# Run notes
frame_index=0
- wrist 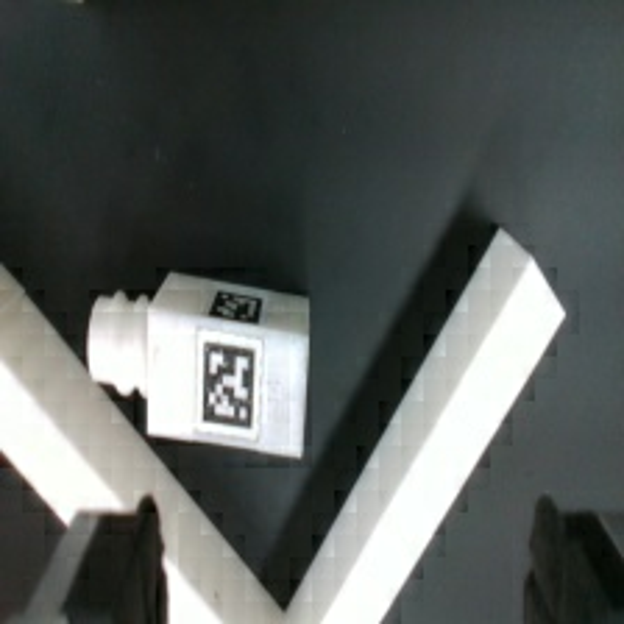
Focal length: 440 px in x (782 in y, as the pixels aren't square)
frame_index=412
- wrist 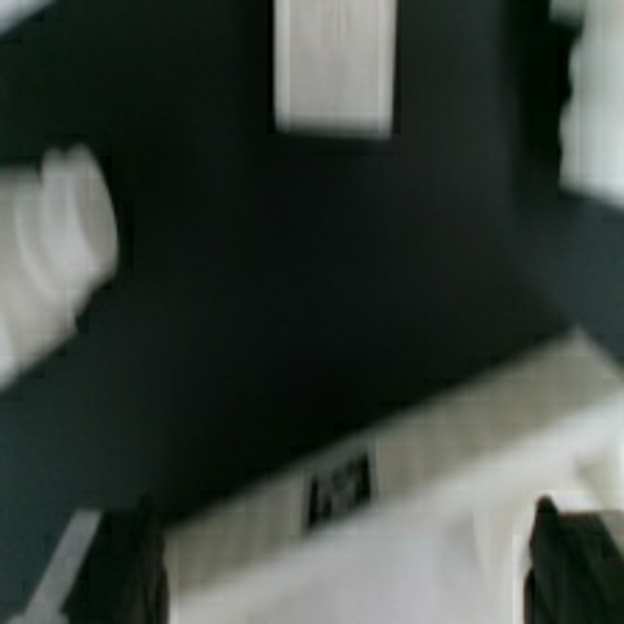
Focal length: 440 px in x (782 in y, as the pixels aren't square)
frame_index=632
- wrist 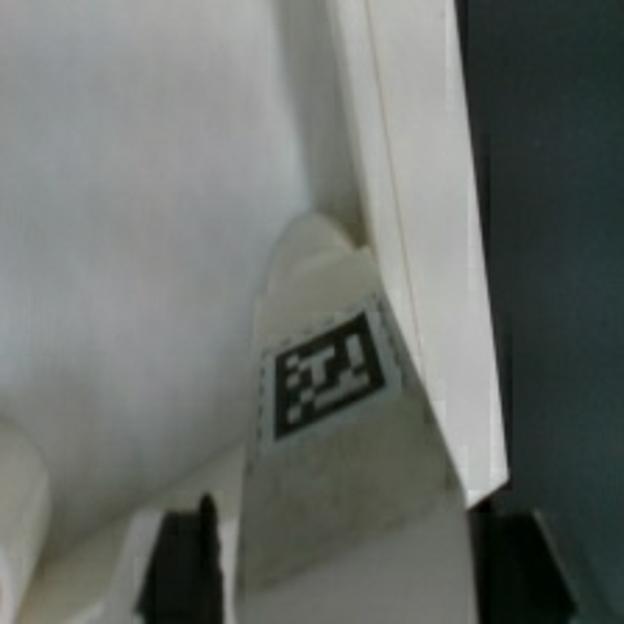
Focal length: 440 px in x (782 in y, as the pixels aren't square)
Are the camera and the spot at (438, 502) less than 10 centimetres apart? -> Yes.
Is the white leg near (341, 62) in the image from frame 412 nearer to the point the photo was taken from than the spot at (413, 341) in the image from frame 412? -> Yes.
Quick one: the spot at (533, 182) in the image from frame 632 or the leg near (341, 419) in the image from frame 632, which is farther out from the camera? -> The spot at (533, 182) in the image from frame 632.
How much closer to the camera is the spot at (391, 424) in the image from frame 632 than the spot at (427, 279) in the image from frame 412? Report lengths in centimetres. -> 7.2 centimetres.
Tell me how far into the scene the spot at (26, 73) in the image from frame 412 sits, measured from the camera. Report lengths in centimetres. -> 14.3 centimetres.
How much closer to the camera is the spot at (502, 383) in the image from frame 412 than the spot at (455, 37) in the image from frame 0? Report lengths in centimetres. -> 3.6 centimetres.
